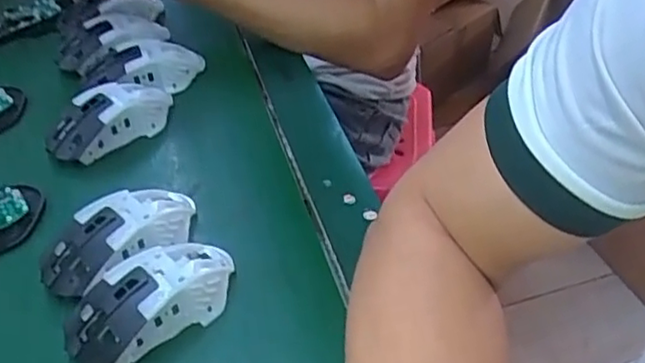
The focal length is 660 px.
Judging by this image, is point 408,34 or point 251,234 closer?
point 251,234

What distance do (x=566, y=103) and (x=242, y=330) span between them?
0.26m

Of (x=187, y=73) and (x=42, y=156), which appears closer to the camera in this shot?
(x=42, y=156)

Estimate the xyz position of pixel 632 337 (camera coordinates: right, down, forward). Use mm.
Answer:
(565, 285, 1194)

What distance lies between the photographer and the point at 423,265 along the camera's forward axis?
0.35 m

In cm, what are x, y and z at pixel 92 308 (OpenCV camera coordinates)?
(-14.6, 8.1, 42.5)

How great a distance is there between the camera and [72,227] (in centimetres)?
47.3

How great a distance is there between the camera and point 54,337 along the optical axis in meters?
0.43

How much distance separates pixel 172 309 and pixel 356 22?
0.37 metres

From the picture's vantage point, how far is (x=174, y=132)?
23.13 inches

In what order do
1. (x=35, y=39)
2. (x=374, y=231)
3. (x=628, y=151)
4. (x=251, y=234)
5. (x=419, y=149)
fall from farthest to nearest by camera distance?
(x=419, y=149), (x=35, y=39), (x=251, y=234), (x=374, y=231), (x=628, y=151)

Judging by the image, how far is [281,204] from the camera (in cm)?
52.2

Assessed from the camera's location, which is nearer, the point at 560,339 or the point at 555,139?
the point at 555,139

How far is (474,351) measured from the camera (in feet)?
1.10

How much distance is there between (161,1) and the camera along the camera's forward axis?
0.69m

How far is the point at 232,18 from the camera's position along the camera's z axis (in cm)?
65.0

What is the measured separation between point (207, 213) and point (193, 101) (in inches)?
5.69

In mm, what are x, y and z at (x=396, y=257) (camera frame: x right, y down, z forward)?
(41, 42, 366)

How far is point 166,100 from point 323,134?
15.6cm

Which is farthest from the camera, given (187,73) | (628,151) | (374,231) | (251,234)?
(187,73)

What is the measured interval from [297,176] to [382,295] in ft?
0.67

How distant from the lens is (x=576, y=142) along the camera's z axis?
29.0cm

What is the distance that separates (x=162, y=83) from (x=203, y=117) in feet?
0.20
